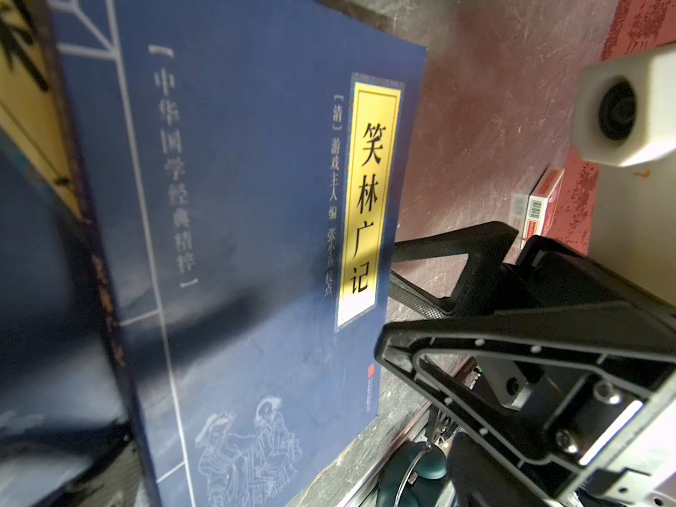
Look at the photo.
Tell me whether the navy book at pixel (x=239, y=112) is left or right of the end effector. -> Easy: left.
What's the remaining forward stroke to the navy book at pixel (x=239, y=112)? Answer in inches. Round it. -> Around 1 inch to go.
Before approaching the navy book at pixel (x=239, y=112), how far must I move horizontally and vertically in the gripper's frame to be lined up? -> It's 13 mm to the left and 87 mm up.
